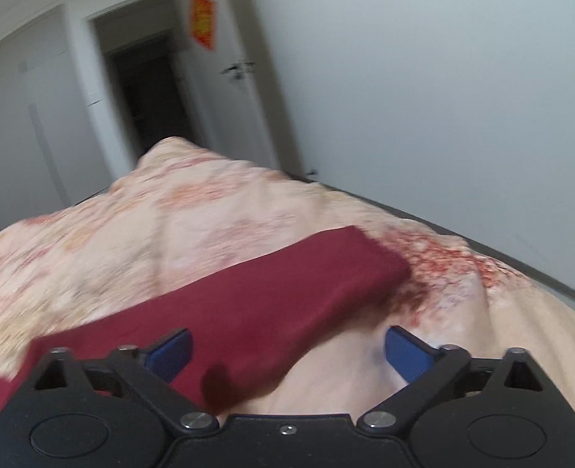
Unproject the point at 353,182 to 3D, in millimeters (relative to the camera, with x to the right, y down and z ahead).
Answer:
(415, -325, 1923)

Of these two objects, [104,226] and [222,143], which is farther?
[222,143]

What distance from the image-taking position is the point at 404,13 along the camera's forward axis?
0.989 m

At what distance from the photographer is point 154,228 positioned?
380 millimetres

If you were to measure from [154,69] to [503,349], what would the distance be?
14.650 ft

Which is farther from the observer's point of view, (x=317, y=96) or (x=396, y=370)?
(x=317, y=96)

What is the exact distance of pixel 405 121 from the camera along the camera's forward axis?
4.333 feet

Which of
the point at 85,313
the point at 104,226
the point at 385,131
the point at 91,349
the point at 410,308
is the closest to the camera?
the point at 410,308

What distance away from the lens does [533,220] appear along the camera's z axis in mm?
918

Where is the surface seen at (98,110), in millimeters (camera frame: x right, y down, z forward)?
(-1571, -1056, 2121)

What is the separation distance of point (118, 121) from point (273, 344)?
8.889 ft

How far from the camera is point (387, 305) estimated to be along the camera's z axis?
0.159m

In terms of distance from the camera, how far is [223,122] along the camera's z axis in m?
2.486

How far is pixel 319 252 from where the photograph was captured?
0.209 meters

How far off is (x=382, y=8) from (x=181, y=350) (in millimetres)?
1477

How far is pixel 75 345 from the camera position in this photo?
18.0cm

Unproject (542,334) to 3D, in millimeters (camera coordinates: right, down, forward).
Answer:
(134, 50, 117)

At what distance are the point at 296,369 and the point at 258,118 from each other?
1961mm

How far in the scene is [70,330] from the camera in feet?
0.628

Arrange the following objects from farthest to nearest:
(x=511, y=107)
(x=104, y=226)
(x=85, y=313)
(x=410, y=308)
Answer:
(x=511, y=107) > (x=104, y=226) > (x=85, y=313) > (x=410, y=308)

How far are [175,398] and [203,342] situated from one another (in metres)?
0.111

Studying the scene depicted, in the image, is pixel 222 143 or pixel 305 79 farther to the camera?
pixel 222 143

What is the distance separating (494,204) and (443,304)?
1202 millimetres
